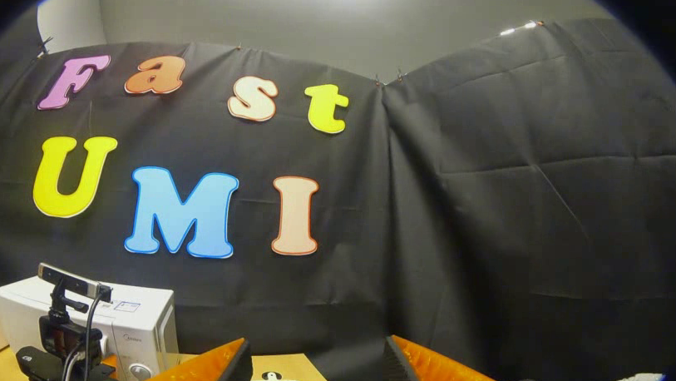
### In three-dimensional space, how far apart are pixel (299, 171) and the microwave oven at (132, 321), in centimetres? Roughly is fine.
74

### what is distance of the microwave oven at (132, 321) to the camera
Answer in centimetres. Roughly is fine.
31

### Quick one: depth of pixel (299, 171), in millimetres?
933

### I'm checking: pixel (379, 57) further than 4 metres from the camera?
No

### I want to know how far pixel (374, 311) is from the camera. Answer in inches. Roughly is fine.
34

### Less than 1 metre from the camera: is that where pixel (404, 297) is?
Yes

